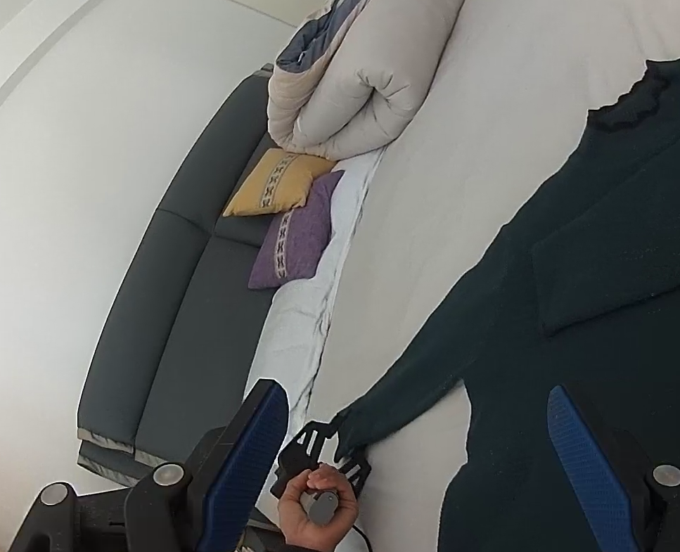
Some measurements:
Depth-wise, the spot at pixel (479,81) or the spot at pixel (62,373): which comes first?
spot at pixel (479,81)
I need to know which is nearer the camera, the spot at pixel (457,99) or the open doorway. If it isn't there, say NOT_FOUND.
NOT_FOUND
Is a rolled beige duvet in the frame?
Yes.
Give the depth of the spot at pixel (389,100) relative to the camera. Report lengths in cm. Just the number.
135.0
